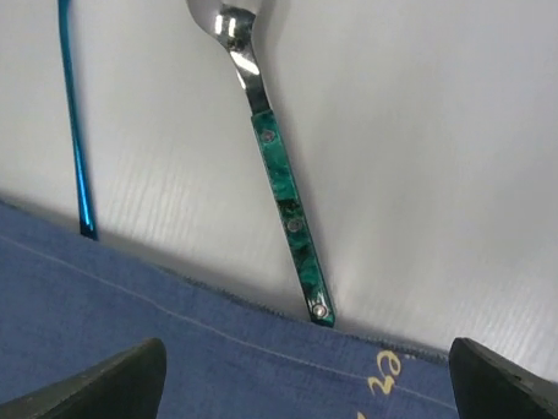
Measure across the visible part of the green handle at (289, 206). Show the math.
True size ≈ 11.3 cm
Opposite edges: (261, 113), (325, 325)
Size in the image = √((325 − 261)² + (325 − 113)²) = 221 px
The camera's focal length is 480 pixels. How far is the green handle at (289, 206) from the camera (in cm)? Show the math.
Distance from the camera = focal length × true size ÷ size in the image = 480 × 11.3 ÷ 221 = 24.5 cm
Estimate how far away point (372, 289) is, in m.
0.25
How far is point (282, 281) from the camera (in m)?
0.26
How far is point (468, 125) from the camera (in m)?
0.23
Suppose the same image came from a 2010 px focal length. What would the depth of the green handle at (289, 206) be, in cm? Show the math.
Distance from the camera = focal length × true size ÷ size in the image = 2010 × 11.3 ÷ 221 = 102.8 cm
